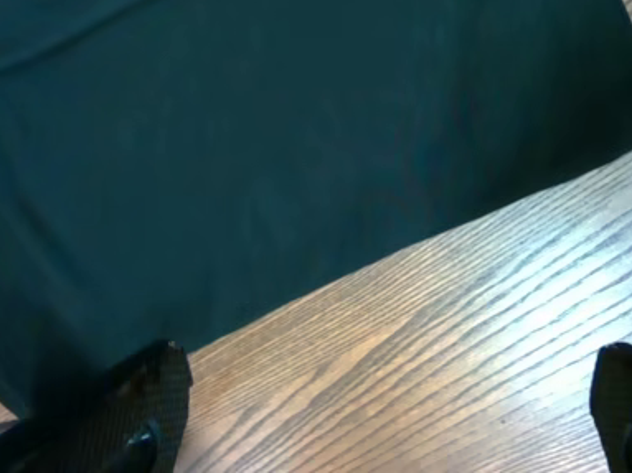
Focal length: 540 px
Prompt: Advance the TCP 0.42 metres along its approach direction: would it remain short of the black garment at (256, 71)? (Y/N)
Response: N.

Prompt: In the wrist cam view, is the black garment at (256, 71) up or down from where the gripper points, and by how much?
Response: The up/down move of the end effector in its own frame that lines it up with the black garment at (256, 71) is 0.003 metres up.

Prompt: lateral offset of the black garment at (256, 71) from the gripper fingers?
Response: Relative to the jaws, the side-to-side position of the black garment at (256, 71) is 0.072 metres left.

